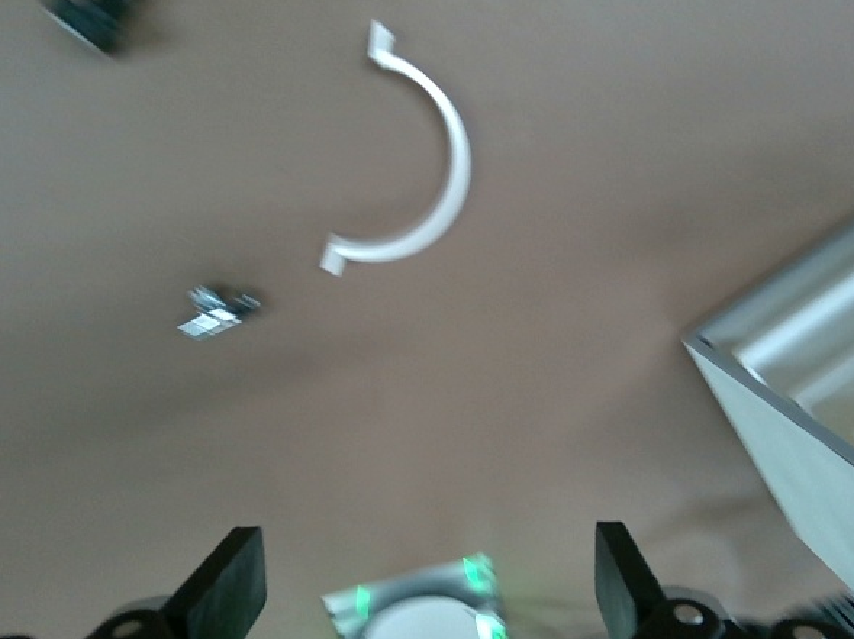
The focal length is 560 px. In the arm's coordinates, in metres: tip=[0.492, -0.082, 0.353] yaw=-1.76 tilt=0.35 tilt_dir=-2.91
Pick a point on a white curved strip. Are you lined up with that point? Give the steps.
White curved strip: pixel (395, 247)
Where the gripper would land: (394, 243)
Gap right in the picture ≈ 0.001 m
Gap up in the picture ≈ -0.003 m
Picture right, in the arm's axes = (cos(yaw), sin(yaw)) = (cos(-1.76), sin(-1.76)) = (-0.188, -0.982)
Picture up, in the arm's axes = (-sin(yaw), cos(yaw)) = (0.982, -0.188)
Move = gap right * picture right + gap up * picture up = 0.001 * (-0.188, -0.982) + (-0.003) * (0.982, -0.188) = (-0.003, 0.000) m
Goal = tip + move = (0.492, -0.082) + (-0.003, 0.000) = (0.489, -0.082) m
Distance to move = sqrt((-0.003)^2 + 0.000^2) = 0.003 m
Lined up (within 0.02 m)? 0.003 < 0.02, so yes
